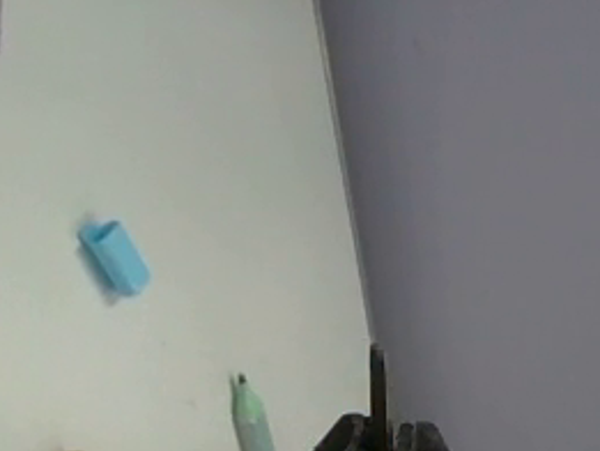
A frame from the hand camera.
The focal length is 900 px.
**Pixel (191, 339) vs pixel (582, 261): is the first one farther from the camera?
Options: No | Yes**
No

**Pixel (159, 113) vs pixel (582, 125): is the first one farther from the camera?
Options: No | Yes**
No

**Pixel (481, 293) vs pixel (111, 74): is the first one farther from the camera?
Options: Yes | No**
Yes

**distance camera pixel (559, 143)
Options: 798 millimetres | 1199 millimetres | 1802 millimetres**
798 millimetres

